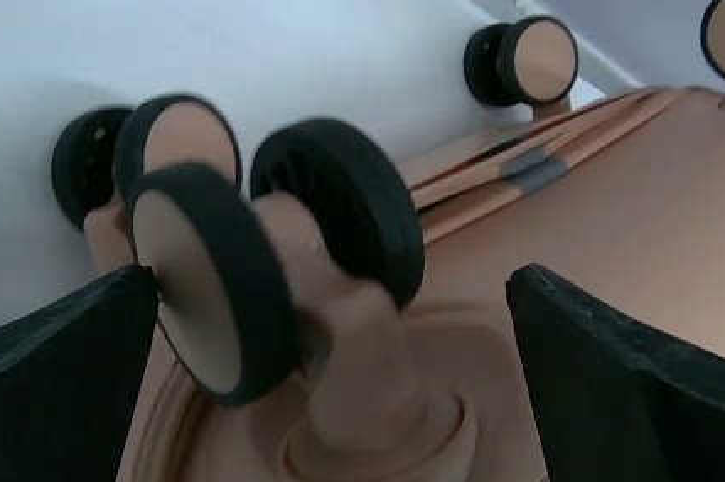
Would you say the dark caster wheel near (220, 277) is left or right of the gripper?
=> Left.
